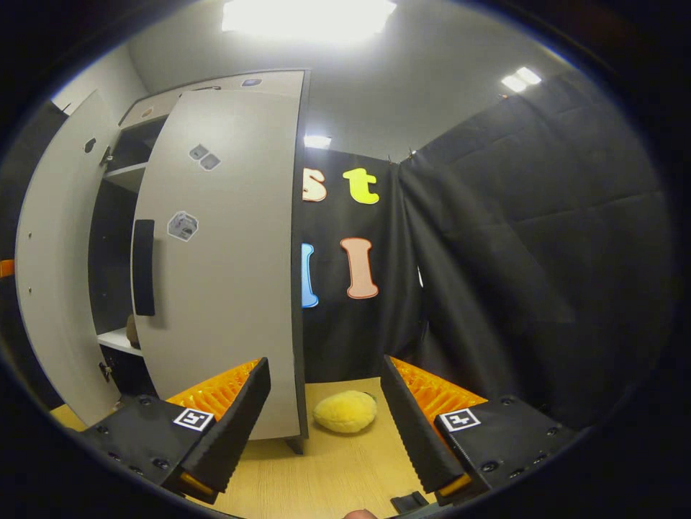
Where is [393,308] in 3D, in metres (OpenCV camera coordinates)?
(0.250, 0.282, 1.147)

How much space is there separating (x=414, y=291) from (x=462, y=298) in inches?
11.62

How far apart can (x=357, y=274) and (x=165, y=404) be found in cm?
106.6

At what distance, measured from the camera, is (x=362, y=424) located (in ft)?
1.561

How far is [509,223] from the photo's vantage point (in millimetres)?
681

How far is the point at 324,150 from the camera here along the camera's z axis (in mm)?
1196

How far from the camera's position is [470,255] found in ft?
2.872

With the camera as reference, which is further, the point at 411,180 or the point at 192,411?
the point at 411,180

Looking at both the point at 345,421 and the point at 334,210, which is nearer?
the point at 345,421

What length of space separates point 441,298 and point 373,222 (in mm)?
561

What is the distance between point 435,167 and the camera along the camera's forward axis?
3.496 feet

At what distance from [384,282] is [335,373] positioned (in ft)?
1.928

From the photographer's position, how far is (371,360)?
108.4 centimetres

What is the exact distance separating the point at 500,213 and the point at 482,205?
104 millimetres

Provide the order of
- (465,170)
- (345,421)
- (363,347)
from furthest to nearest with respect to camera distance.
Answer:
(363,347), (465,170), (345,421)

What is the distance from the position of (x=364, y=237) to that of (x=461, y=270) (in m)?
0.514

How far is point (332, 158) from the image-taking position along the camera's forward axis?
1215 mm

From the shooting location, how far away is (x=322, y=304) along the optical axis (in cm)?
102.9

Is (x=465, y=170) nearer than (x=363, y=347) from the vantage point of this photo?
Yes

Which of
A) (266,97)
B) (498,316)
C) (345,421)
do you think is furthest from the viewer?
(498,316)

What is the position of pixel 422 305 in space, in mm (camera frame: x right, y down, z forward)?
(413, 270, 1153)

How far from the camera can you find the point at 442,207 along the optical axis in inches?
40.85

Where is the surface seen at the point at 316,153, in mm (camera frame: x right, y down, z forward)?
(-154, -684, 1184)
